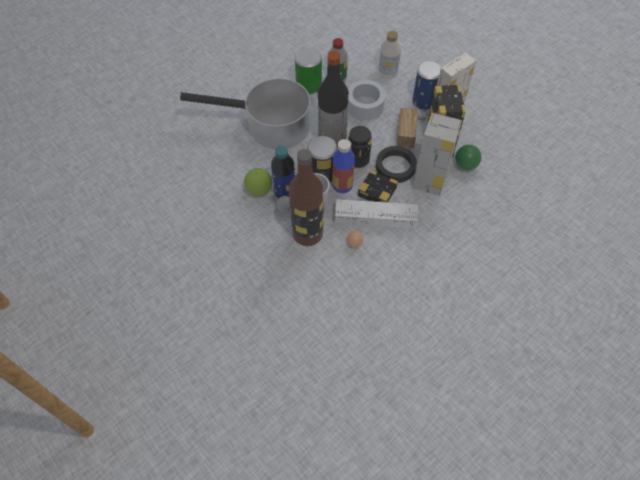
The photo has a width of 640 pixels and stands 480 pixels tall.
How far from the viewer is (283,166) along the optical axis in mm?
1446

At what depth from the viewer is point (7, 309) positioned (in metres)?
1.398

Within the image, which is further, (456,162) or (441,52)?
(441,52)

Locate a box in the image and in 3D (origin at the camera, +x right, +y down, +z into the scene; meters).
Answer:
(376, 213), at (0.137, -0.064, 1.486)

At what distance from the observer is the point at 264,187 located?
151.5 cm

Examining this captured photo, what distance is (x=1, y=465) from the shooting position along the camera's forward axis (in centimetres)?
122.1

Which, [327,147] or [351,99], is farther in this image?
[351,99]

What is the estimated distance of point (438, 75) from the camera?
1607 millimetres

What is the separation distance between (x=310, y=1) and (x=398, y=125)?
0.588 metres

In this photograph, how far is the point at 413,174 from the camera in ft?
5.197

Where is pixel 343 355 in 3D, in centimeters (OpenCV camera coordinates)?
(5.1, 25.2, 133.6)

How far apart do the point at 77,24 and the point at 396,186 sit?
44.91 inches

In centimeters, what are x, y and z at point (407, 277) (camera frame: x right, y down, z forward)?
(20.5, 8.8, 143.4)

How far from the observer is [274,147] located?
64.14 inches

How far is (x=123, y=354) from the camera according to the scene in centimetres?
134.0

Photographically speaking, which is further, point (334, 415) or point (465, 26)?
point (465, 26)

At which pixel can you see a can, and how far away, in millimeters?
[322,155], 1484 millimeters

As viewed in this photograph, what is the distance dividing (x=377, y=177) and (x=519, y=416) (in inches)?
25.68

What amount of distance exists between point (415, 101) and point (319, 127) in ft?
1.008
